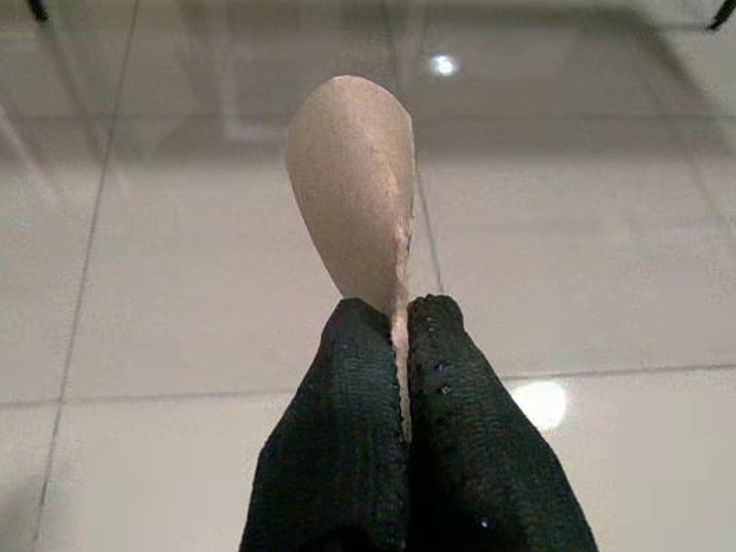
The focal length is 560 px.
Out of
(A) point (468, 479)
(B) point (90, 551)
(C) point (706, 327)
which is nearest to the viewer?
(A) point (468, 479)

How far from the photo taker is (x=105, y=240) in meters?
0.89

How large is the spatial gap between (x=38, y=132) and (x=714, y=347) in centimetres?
120.0

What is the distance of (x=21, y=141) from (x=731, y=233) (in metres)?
1.27

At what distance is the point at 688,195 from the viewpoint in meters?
1.06

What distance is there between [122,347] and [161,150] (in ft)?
1.25

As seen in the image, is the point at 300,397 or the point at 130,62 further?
the point at 130,62

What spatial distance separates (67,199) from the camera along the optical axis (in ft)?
3.00

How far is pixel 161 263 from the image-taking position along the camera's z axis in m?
0.87

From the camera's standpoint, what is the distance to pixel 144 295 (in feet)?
2.77

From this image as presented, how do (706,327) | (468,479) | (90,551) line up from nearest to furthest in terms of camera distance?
1. (468,479)
2. (90,551)
3. (706,327)

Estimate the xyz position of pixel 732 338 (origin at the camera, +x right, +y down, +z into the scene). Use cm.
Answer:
(57.9, 9.9, 90.5)

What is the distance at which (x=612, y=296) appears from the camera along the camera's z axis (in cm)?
91.9

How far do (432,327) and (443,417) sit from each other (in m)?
0.02

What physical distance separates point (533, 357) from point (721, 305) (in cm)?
35.1

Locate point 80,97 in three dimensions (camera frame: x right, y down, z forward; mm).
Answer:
(-545, -338, 1039)

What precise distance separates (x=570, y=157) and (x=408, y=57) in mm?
402

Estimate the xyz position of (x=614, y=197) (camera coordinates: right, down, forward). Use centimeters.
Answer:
(44.9, -14.4, 103.4)

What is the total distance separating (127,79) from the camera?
1.08 m

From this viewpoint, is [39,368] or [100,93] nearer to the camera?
[39,368]

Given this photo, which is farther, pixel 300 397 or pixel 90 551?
pixel 90 551

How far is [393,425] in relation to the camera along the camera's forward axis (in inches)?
2.43

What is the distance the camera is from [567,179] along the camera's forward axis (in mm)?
1044
